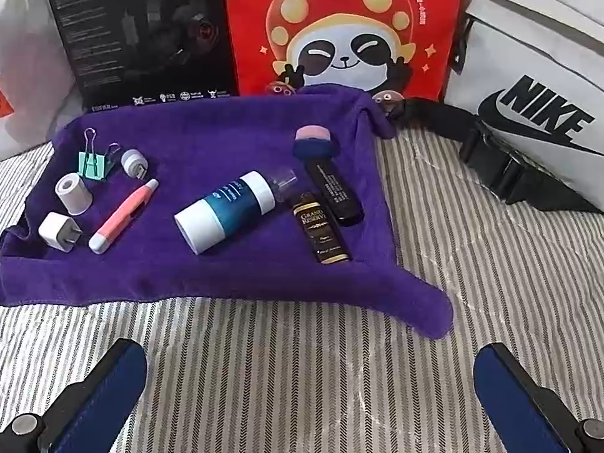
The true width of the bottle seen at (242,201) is 3.7 centimeters.
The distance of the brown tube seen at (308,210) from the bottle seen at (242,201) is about 5.5 centimeters.
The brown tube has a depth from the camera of 31.1 centimeters.
